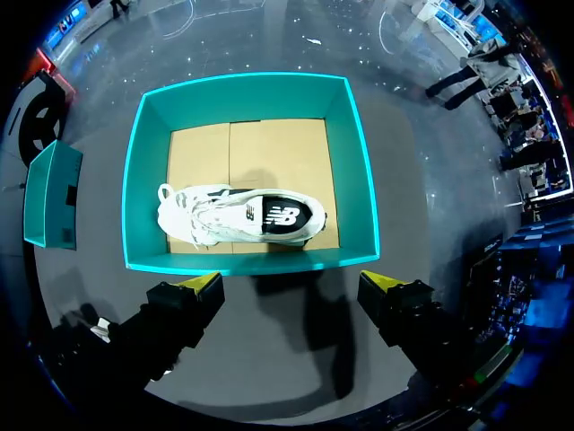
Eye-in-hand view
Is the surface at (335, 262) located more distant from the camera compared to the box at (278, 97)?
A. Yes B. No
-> B
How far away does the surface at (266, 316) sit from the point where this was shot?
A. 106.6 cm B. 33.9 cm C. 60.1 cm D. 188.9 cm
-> B
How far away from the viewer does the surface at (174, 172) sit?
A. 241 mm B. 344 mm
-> B
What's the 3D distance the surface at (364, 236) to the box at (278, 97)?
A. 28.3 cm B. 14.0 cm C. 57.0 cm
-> A
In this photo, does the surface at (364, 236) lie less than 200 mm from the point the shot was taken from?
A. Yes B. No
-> B
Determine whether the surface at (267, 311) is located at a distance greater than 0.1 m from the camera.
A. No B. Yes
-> B
